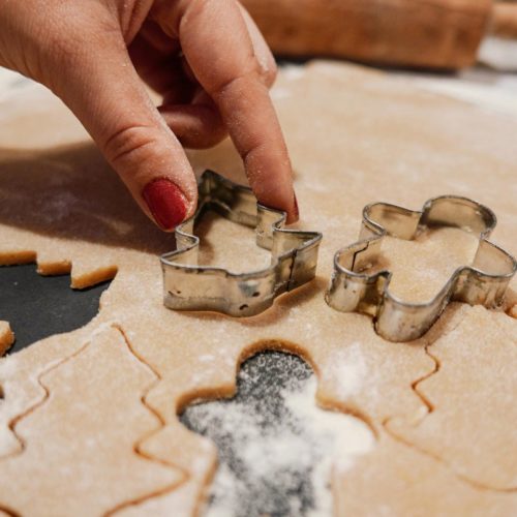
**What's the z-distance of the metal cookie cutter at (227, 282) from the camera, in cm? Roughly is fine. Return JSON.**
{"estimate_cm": 27}

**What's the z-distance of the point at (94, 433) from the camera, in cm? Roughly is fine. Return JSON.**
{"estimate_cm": 25}

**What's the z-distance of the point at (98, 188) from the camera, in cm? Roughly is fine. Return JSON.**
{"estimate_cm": 35}

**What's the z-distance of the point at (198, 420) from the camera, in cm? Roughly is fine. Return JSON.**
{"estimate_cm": 26}

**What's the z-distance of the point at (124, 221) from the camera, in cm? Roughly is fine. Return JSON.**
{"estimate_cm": 33}

